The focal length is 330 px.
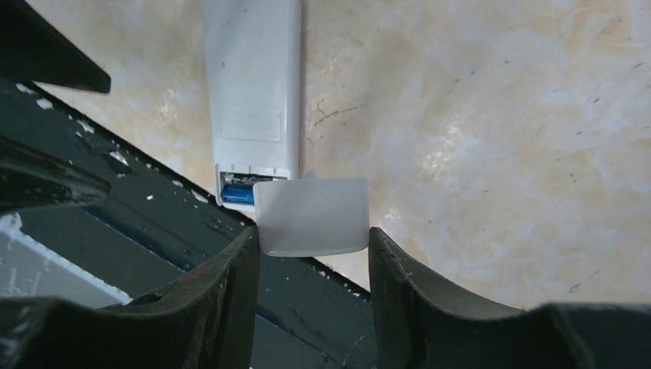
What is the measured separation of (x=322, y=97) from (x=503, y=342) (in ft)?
0.583

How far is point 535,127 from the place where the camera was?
0.190 m

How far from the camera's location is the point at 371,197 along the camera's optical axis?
21.9 cm

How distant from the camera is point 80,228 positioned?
0.256 metres

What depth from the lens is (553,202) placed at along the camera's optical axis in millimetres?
203

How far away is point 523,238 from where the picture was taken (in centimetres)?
21.3

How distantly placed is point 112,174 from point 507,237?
0.917 feet

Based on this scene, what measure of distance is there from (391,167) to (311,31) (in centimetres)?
9.4

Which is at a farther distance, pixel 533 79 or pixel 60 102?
pixel 60 102

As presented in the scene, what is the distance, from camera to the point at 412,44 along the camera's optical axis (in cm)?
18.6

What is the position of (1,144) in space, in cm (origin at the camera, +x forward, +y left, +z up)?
(10.4, 10.2, 1.3)

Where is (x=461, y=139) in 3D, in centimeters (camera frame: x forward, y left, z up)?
(19.9, -8.2, 2.8)

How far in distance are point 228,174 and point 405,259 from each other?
0.470ft

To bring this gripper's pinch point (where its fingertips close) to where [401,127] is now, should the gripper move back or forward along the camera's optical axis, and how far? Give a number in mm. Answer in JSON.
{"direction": "forward", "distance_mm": 53}

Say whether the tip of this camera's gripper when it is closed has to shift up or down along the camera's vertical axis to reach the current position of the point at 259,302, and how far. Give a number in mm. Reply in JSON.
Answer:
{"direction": "down", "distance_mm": 70}

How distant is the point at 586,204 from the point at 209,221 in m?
0.248

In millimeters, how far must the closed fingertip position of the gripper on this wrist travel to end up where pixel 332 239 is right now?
10

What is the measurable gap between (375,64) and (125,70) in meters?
0.162

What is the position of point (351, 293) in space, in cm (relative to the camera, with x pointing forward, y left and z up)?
(24.5, -1.9, -7.9)

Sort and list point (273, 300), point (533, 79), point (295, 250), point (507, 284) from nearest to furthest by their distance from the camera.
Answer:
point (295, 250)
point (533, 79)
point (507, 284)
point (273, 300)

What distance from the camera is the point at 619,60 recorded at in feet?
0.569

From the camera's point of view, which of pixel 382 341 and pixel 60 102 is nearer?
pixel 382 341

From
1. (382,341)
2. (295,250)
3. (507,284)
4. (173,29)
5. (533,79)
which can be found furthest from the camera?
(507,284)

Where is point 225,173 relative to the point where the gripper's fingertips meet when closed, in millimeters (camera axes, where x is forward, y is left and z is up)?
(64, 61, 29)

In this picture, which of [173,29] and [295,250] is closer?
[295,250]

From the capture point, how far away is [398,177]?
212 millimetres

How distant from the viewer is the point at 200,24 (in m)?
0.199
